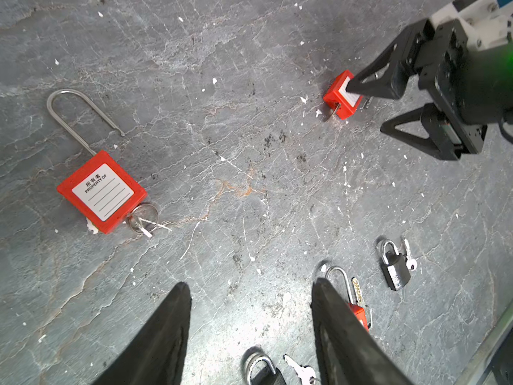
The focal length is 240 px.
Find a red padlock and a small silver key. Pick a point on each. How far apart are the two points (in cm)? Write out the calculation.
Red padlock: at (345, 101), depth ≈ 29.6 cm
Small silver key: at (412, 264), depth ≈ 31.0 cm
Offset across the image ≈ 21.2 cm
Depth offset = 31.0 − 29.6 = 1.4 cm
Distance = √(offset across the image² + depth offset²) = √(21.2² + 1.4²) = 21.2 cm
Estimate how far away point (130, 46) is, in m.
0.23
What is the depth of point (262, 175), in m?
0.25
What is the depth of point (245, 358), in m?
0.21
